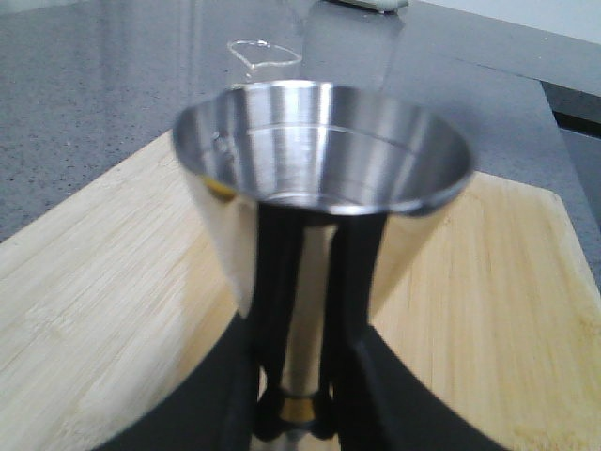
The jigger at pixel (324, 169) — depth, in cm? Just the number.
=> 10.5
Quick one: depth of the spot at (69, 14), in cm? Just the number.
=> 57.1
Depth to the spot at (223, 195), please. Use cm. Just the number.
=> 6.0
Depth to the spot at (477, 104), please. Use cm. Just the number.
=> 56.5
Which lies at the greater depth: the spot at (218, 174) or the spot at (24, 80)?
=> spot at (24, 80)
Is the spot at (446, 181) more than 4 cm from where the picture was taken? (Y/N)
=> Y.
